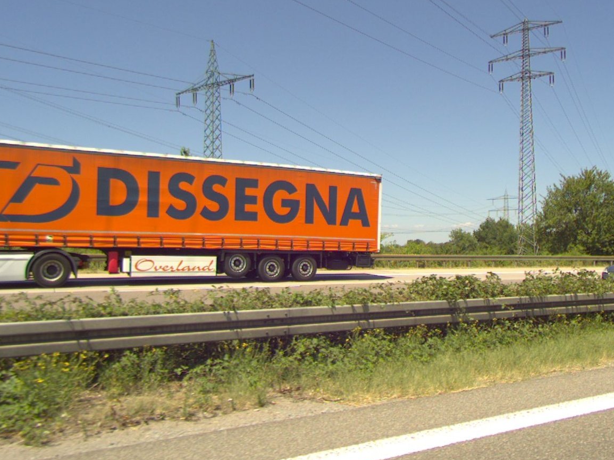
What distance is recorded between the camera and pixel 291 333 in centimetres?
645

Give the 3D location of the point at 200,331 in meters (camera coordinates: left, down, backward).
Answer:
(1.11, 1.03, -5.56)

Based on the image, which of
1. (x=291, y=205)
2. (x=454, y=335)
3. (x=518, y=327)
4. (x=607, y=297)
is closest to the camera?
(x=454, y=335)

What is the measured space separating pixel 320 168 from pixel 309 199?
1223 mm

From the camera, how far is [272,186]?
61.4 feet

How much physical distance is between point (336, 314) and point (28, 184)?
13.5 metres

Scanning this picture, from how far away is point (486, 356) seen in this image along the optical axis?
608 cm

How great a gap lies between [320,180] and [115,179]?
23.2ft

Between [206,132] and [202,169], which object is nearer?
[202,169]

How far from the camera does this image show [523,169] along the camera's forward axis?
72102 mm

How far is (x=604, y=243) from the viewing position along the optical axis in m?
42.0

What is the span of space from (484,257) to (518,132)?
4453 cm

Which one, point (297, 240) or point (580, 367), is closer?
point (580, 367)

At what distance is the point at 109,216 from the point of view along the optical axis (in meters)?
16.4

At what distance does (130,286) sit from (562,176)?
136ft

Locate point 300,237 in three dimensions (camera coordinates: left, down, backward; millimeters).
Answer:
(213, 269, -19207)

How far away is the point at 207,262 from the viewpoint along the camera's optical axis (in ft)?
58.6

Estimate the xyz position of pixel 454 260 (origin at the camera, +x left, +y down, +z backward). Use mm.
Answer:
(-9827, 1922, -34413)

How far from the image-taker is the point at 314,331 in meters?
6.34

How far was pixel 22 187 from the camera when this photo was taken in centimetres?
1529

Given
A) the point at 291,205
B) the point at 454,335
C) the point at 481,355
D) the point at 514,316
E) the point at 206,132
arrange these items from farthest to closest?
the point at 206,132
the point at 291,205
the point at 514,316
the point at 454,335
the point at 481,355

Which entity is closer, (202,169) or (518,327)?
(518,327)

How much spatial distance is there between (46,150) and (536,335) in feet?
46.2
